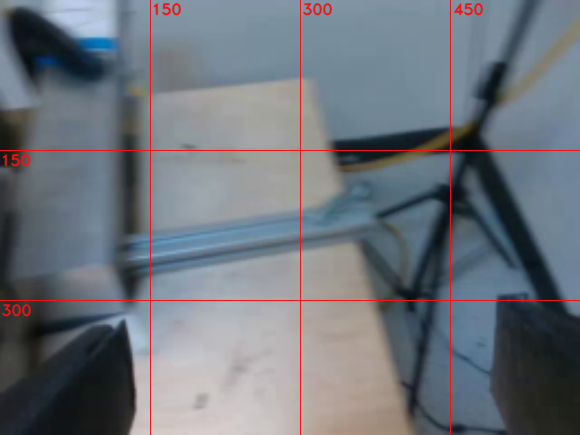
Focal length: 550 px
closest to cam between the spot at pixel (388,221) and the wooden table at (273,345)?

the wooden table at (273,345)

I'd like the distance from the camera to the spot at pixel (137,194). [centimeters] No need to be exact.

about 59cm

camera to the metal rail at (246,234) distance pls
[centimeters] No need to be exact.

about 53cm

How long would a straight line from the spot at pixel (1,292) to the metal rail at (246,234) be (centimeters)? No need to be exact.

about 21cm

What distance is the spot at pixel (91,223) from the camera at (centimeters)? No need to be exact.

about 47cm

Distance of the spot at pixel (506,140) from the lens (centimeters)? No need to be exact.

about 146cm

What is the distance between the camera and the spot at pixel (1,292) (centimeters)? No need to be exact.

about 43cm

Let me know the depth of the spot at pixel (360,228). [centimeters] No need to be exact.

about 55cm

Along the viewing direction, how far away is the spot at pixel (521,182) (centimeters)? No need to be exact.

about 142cm

